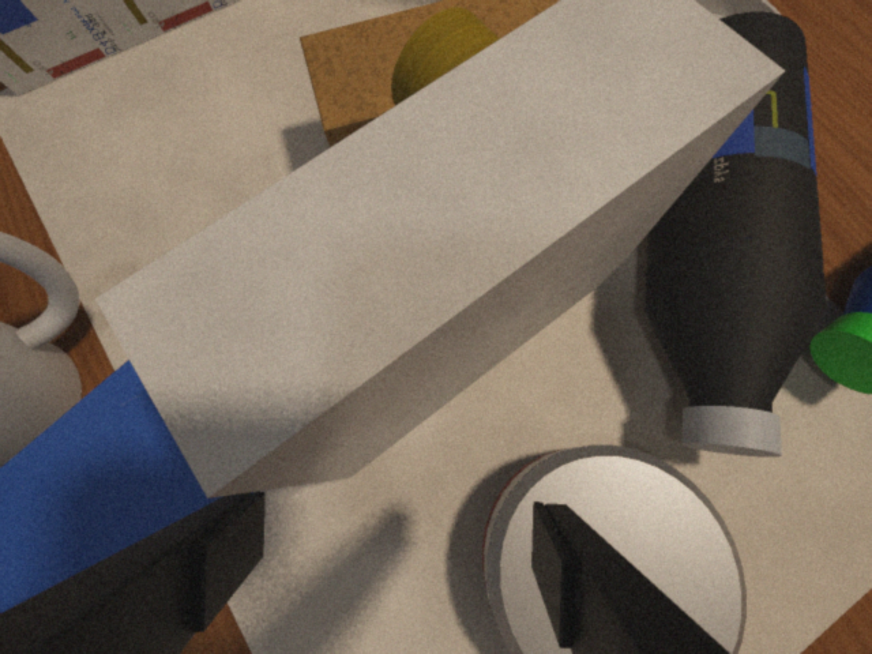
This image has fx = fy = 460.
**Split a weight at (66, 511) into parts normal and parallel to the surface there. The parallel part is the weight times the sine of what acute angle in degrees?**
0°.

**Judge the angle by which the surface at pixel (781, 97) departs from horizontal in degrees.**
8°.

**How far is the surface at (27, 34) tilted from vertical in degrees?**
0°.

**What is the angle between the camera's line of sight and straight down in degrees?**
17°.

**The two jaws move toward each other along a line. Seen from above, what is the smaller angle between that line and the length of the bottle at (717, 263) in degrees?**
82°.

